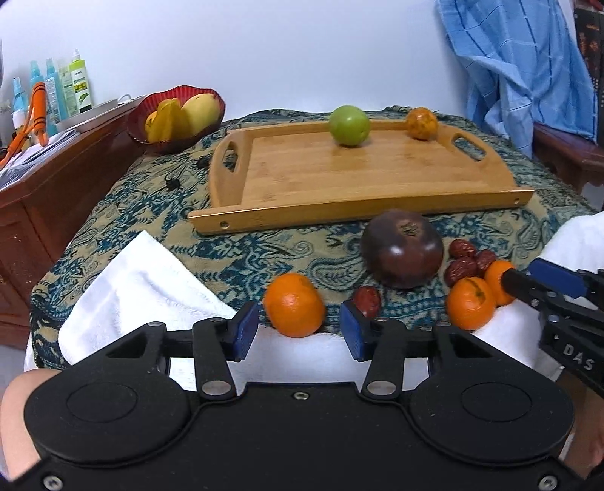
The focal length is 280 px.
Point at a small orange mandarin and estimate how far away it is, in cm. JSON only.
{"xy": [293, 304], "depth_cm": 15.7}
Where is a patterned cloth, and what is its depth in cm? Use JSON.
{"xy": [158, 211], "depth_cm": 31.5}
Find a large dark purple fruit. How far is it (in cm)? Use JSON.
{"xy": [402, 249], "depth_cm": 18.9}
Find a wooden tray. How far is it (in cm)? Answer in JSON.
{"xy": [302, 211], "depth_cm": 24.8}
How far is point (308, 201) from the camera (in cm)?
24.6
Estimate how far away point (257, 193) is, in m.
0.30
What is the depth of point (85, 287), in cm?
22.0
